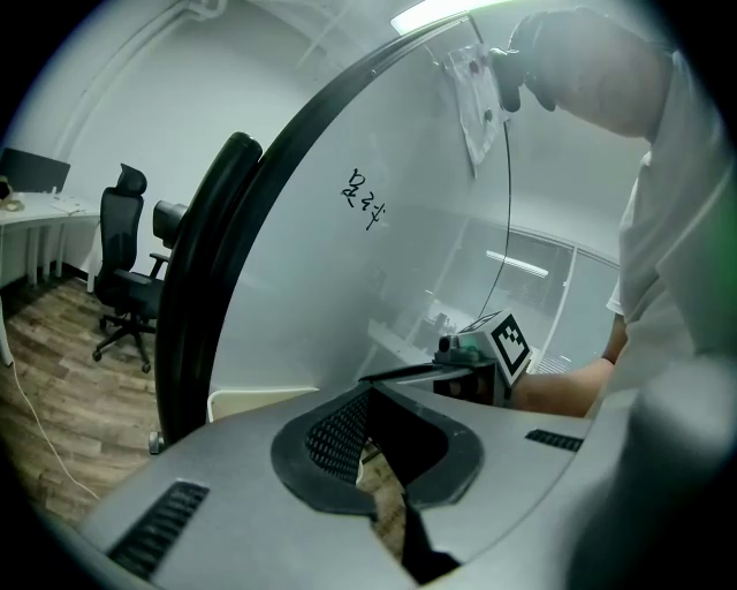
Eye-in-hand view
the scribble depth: 13.0 centimeters
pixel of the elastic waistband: not in this picture
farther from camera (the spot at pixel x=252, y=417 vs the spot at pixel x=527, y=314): the spot at pixel x=527, y=314
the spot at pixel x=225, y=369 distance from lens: 10.3 centimeters
